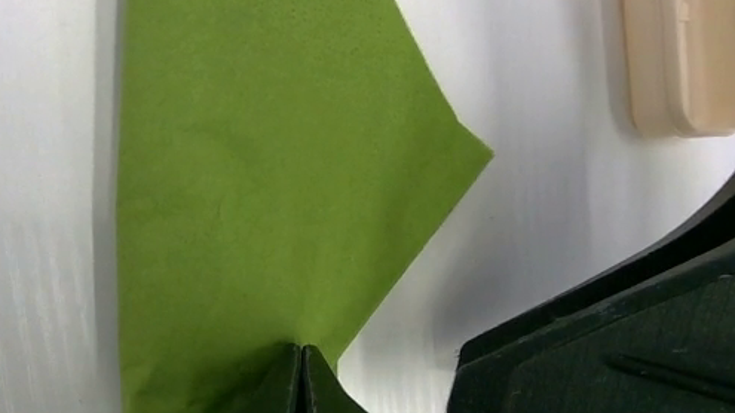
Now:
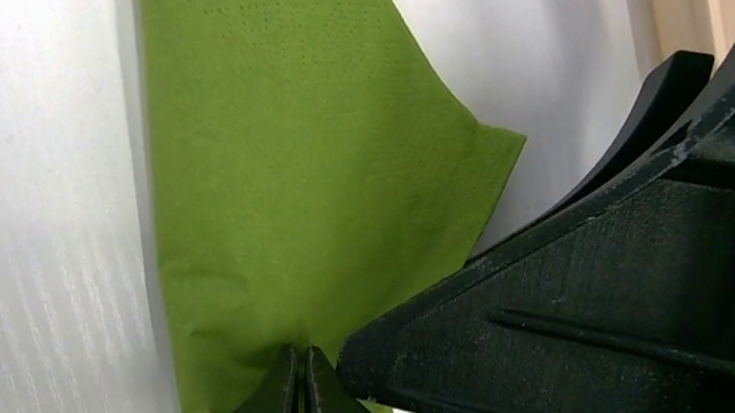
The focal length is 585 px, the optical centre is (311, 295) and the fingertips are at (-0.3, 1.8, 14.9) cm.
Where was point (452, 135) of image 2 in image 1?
[431, 127]
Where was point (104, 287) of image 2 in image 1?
[49, 277]
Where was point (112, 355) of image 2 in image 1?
[49, 359]
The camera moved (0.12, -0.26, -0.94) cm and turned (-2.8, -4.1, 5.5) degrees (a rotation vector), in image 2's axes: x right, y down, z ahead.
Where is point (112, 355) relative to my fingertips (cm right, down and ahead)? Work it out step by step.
Same point in image 1: (49, 359)
Lens distortion: small
With the camera's turn undone = (49, 359) rotated by (2.8, 4.1, -5.5) degrees = (105, 351)
Disparity in x = 105 - 112 = -7 px, too small to triangulate
Depth by eye ≈ 14.4 cm
Right of the camera = (x - centre x) × depth / focal length = (112 - 311) × 14.4 / 585 = -4.9 cm
Down from the camera = (y - centre y) × depth / focal length = (355 - 295) × 14.4 / 585 = 1.5 cm
From the fingertips = (right, down, depth) - fingertips = (-4.9, 1.5, 14.4) - (-0.3, 1.8, 14.9) = (-4.6, -0.3, -0.5) cm
If I closed now, would that point be between the fingertips? maybe
